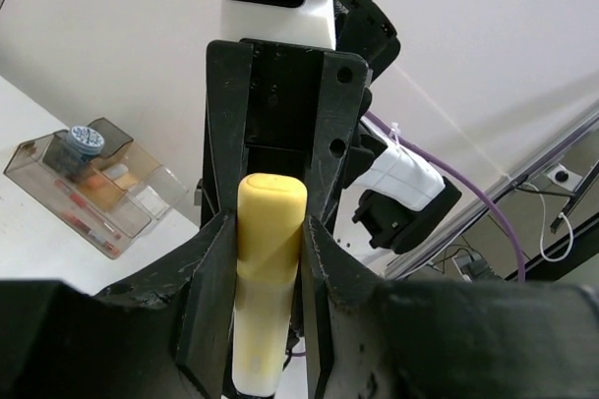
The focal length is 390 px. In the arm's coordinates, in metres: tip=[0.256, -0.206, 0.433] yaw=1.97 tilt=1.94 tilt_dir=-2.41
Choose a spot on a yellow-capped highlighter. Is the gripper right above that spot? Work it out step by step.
Yellow-capped highlighter: pixel (271, 200)
Going straight down, the gripper lands: below the picture
Error right in the picture ≈ -0.008 m
Error up in the picture ≈ -0.015 m (as if seen from straight overhead; perspective puts the point's pixel above the landing spot)
Picture right, in the arm's axes = (cos(yaw), sin(yaw)) = (cos(1.97), sin(1.97)) = (-0.389, 0.921)
Picture up, in the arm's axes = (-sin(yaw), cos(yaw)) = (-0.921, -0.389)
Move = error right × picture right + error up × picture up = -0.008 × (-0.389, 0.921) + (-0.015) × (-0.921, -0.389) = (0.017, -0.002) m
New position = tip + move = (0.256, -0.206) + (0.017, -0.002) = (0.273, -0.208) m
Distance to move = √(0.017² + (-0.002)²) = 0.017 m
Lined up (within 0.02 m)? 0.017 < 0.02, so yes
